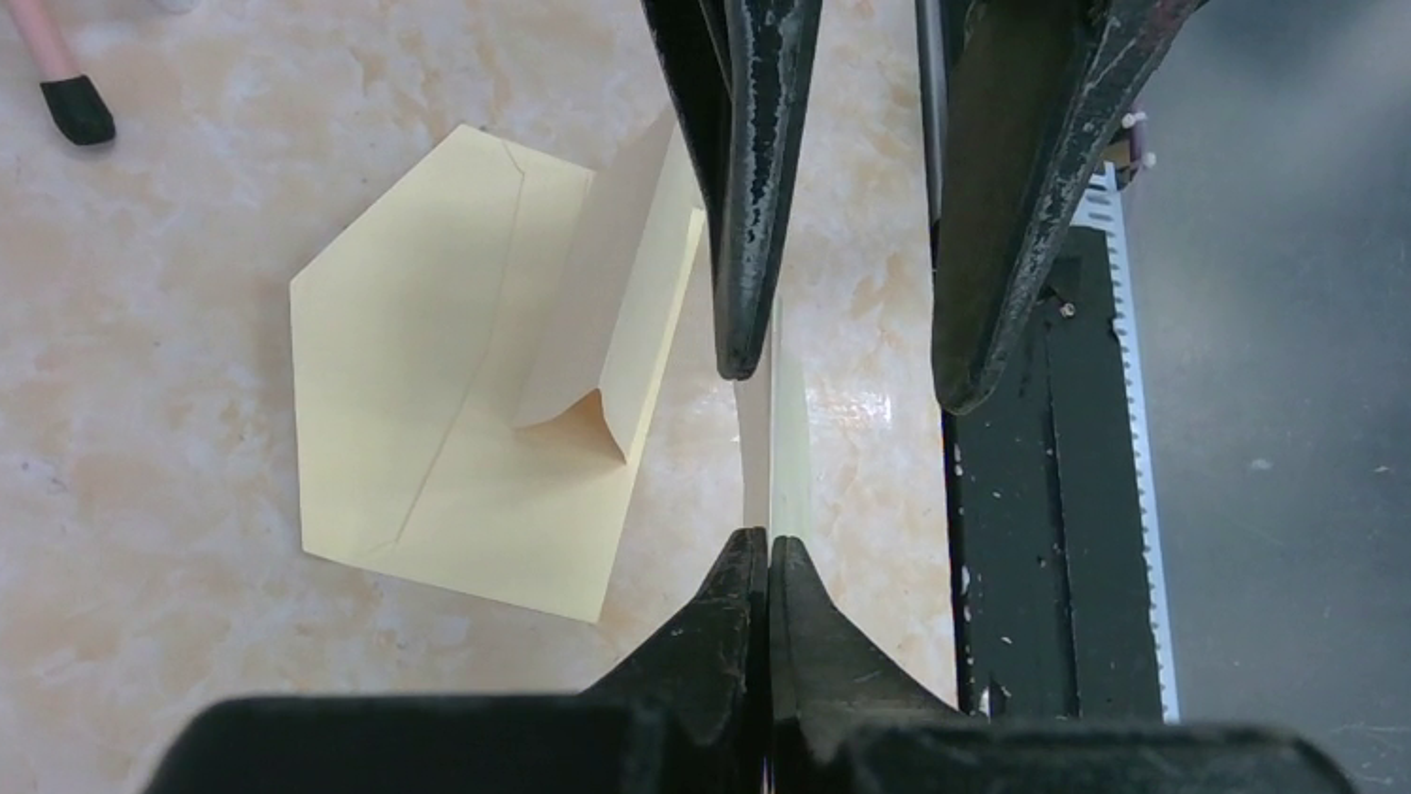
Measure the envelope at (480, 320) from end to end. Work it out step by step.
Real span ≈ 21.9 cm
Opposite edges: (416, 582), (524, 148)
Apparent span = √((524 − 416)² + (582 − 148)²) = 447 px
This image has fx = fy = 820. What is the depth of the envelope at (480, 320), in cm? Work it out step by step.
Distance from the camera = focal length × real span / apparent span = 820 × 21.9 / 447 = 40.2 cm
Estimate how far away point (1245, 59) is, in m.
0.58
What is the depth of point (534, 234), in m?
0.40
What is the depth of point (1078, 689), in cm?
43.1
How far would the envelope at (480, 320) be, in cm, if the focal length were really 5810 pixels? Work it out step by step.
Distance from the camera = focal length × real span / apparent span = 5810 × 21.9 / 447 = 284.7 cm
